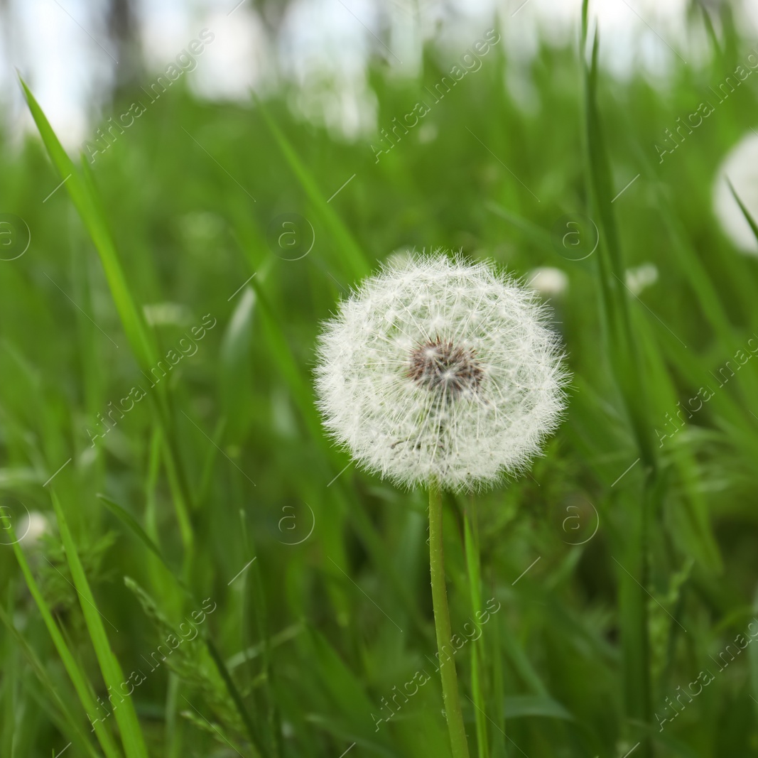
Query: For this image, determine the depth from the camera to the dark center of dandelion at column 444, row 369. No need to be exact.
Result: Approx. 7in
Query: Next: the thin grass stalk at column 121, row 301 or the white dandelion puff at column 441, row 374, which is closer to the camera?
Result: The white dandelion puff
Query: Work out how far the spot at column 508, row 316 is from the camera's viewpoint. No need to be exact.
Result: Approx. 7in
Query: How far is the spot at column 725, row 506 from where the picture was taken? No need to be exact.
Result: Approx. 12in
